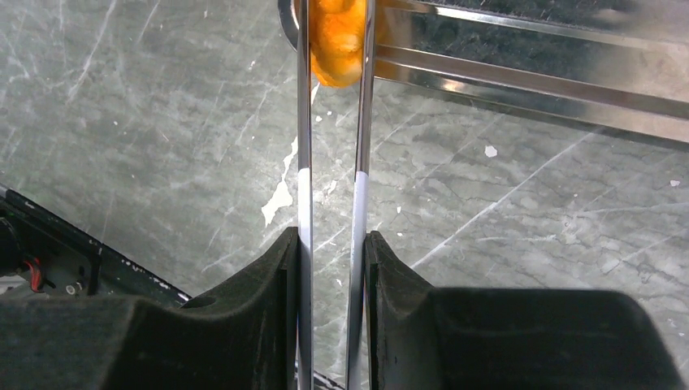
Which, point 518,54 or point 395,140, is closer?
point 518,54

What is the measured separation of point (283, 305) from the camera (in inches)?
3.53

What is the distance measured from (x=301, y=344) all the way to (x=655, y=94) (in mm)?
214

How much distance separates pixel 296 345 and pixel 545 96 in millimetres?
184

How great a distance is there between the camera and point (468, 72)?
20.4 cm

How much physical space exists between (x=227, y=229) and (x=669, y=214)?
0.954 feet

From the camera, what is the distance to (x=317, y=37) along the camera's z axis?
15.5 centimetres

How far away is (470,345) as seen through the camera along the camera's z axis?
1.22 inches

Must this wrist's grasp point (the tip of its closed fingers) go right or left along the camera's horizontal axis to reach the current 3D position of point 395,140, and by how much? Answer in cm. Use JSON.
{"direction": "right", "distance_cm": 3.4}

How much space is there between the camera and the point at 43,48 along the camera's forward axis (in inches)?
11.10

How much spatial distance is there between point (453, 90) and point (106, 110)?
269 millimetres

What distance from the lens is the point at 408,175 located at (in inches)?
9.07

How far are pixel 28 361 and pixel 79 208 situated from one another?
365 millimetres

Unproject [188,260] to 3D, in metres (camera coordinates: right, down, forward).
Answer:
(-0.139, 0.057, 0.301)

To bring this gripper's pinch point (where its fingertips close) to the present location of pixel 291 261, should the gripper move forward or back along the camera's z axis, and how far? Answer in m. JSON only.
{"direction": "back", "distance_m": 0.043}

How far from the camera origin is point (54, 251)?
32.7 centimetres

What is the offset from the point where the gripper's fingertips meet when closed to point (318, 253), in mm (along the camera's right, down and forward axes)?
(-19, 27, 115)

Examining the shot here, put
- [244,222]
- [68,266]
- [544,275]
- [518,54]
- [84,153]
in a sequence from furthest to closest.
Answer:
[68,266] → [84,153] → [244,222] → [544,275] → [518,54]

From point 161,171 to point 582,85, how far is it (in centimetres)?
29.7

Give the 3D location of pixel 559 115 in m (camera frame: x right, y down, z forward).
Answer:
(0.118, -0.044, 0.198)

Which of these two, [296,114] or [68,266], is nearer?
[296,114]

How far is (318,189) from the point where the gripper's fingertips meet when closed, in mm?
105

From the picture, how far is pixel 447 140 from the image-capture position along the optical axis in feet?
0.71

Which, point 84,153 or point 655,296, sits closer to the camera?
point 655,296

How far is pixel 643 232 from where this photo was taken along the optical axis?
202mm

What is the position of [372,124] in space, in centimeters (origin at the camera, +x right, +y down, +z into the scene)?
(1.4, -4.4, 22.8)

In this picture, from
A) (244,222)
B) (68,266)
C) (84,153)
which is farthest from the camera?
(68,266)
